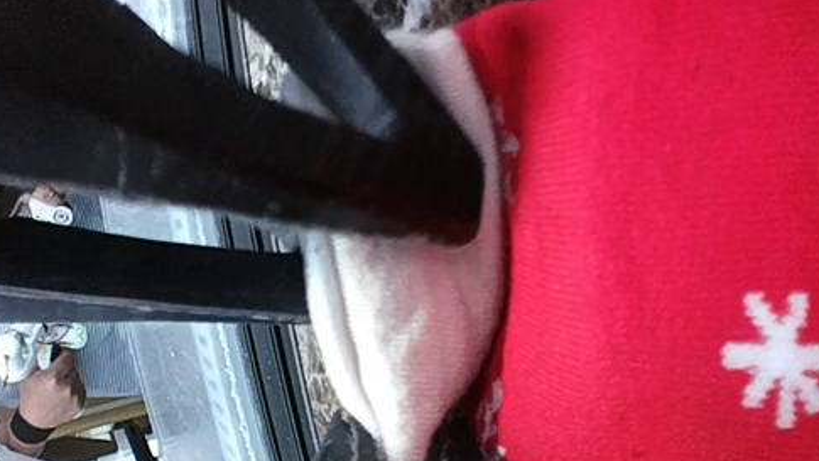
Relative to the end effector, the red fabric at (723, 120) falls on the right.
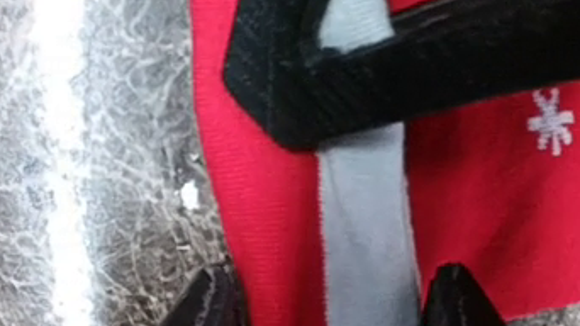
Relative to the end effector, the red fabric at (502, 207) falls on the right.
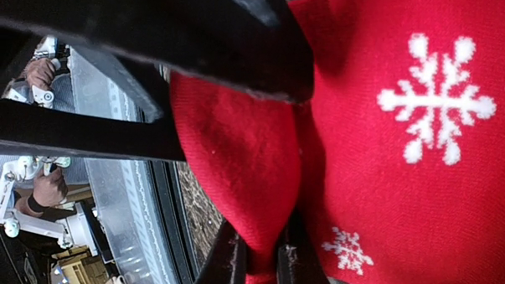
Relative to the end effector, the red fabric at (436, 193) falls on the right.
